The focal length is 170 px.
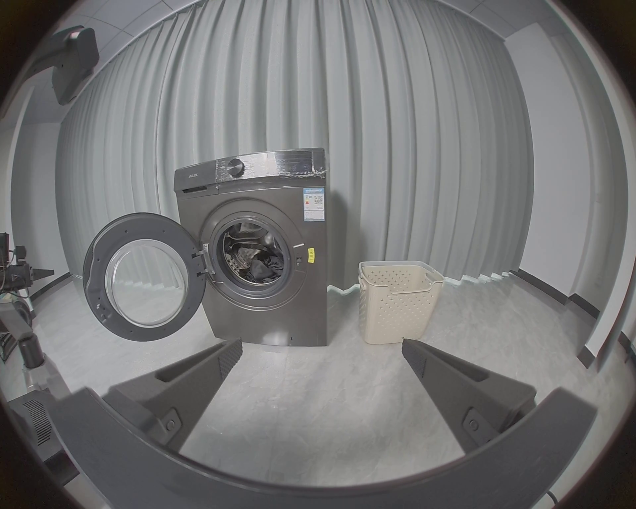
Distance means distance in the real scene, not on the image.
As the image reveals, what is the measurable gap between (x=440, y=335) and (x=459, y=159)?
118.4 centimetres

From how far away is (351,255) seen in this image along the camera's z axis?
1.167m

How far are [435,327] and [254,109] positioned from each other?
1.696m

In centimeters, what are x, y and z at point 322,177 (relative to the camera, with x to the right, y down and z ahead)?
(1.1, -24.3, 51.4)

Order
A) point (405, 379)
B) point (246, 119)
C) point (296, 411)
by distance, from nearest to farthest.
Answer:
1. point (296, 411)
2. point (405, 379)
3. point (246, 119)

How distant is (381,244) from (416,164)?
607mm

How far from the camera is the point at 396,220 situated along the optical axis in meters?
1.116

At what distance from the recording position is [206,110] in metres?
0.830

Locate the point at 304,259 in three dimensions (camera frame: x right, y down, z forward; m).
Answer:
(-0.049, 0.020, 0.617)

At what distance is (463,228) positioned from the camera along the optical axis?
1099 mm

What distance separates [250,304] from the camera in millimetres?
689

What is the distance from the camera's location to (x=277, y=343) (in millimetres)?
759

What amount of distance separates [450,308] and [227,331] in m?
1.364

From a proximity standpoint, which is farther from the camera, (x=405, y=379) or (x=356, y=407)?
(x=405, y=379)

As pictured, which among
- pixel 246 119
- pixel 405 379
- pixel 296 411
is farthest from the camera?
pixel 246 119

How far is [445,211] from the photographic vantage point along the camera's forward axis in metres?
1.075

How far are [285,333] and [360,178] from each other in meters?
1.005

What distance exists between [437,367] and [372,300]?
659 mm

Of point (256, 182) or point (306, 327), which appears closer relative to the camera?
point (256, 182)

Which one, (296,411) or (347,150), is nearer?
(296,411)

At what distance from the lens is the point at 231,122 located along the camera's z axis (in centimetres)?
87.3

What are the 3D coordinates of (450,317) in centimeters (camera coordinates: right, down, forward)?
(82.0, 39.7, 87.1)

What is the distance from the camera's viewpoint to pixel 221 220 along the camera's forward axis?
579 mm
